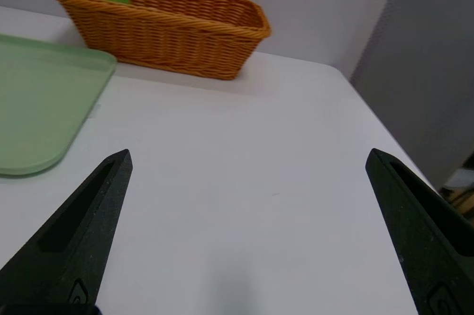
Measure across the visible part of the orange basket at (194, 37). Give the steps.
True span ~ 24.9 cm
Edges: (84, 39), (261, 39)
Span in pixels = 261 - 84 = 177 px
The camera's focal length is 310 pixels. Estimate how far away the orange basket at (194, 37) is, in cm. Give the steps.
Distance = focal length * true span / span in pixels = 310 * 24.9 / 177 = 43.6 cm
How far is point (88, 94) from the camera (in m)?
0.36
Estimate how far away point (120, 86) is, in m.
0.40
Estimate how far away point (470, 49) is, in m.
0.64
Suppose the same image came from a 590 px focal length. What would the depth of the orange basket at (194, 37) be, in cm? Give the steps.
Distance = focal length * true span / span in pixels = 590 * 24.9 / 177 = 83.0 cm
